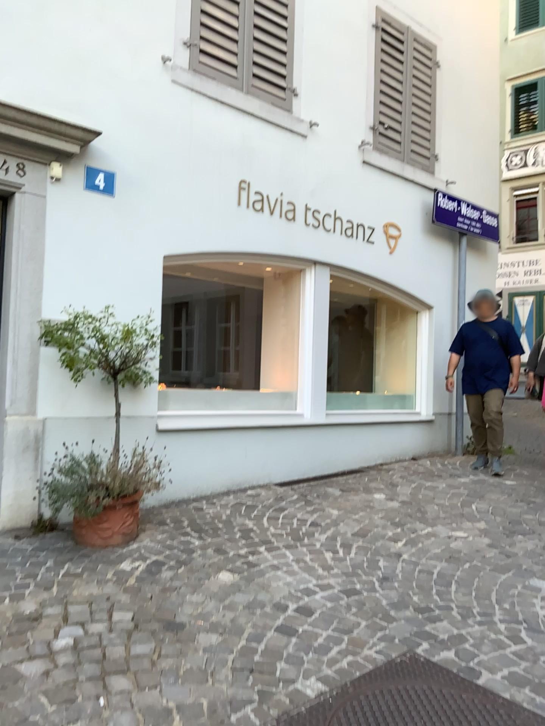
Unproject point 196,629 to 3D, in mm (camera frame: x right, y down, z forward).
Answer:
(-300, 1092, 2410)

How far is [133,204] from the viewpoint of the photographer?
4.03m

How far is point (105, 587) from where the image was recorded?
2.78m

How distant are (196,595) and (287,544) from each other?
2.86 feet

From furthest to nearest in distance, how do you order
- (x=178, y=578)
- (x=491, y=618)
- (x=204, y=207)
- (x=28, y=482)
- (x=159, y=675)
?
(x=204, y=207), (x=28, y=482), (x=178, y=578), (x=491, y=618), (x=159, y=675)

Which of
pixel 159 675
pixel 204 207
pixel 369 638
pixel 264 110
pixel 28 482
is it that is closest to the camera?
pixel 159 675

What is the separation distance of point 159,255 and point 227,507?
1783mm

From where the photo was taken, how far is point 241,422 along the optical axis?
4660mm

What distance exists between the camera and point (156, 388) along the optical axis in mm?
3990

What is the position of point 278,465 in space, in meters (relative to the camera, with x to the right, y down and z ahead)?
(0.05, 0.88, 4.84)

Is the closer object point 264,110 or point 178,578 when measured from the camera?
point 178,578

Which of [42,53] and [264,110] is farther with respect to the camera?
[264,110]

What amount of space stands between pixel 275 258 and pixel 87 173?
158 cm

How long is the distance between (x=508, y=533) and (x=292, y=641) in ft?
6.39

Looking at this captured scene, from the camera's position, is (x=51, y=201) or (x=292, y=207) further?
(x=292, y=207)

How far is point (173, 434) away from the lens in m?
4.25

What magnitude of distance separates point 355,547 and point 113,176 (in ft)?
9.04

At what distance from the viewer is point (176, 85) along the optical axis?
13.9 ft

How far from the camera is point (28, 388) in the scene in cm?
356

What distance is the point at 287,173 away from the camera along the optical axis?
4.96 metres

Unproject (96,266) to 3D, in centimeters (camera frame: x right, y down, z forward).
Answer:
(-111, -56, 385)

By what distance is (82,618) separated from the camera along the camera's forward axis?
2467 mm

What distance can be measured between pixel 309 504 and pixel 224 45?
344 cm
